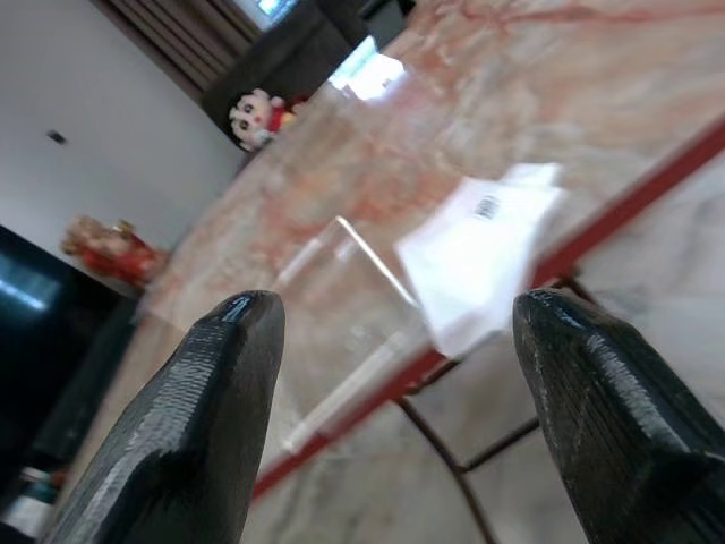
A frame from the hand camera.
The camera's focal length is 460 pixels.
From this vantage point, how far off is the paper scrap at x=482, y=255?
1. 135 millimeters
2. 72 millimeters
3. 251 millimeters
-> 3
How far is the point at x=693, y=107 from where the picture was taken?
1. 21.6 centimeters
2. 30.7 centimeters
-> 1
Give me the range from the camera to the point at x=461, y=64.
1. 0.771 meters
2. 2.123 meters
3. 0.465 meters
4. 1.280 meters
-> 3
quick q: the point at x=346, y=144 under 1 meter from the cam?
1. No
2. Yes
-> 2
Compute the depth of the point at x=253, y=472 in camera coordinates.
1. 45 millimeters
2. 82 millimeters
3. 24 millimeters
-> 2
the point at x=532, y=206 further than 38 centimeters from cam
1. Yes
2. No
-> 2
